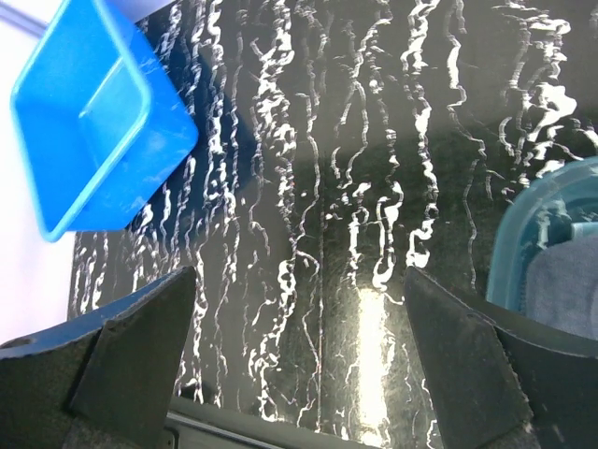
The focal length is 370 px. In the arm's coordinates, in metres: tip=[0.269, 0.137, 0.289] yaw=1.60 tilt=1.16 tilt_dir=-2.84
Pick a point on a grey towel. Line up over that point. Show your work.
Grey towel: at (562, 278)
Spot straight below the gripper: (443, 293)
Error right in the image ≈ 0.100 m
Error up in the image ≈ 0.008 m
Image right, in the arm's axes = (cos(yaw), sin(yaw)) = (cos(1.60), sin(1.60)) = (-0.029, 1.000)
Image up, in the arm's axes = (-sin(yaw), cos(yaw)) = (-1.000, -0.029)
Move = error right × image right + error up × image up = 0.100 × (-0.029, 1.000) + 0.008 × (-1.000, -0.029) = (-0.011, 0.100) m
New position = tip + move = (0.269, 0.137) + (-0.011, 0.100) = (0.258, 0.237) m
Distance to move = √((-0.011)² + 0.100²) = 0.101 m
Already lined up (within 0.02 m)? 0.101 ≥ 0.02, so no
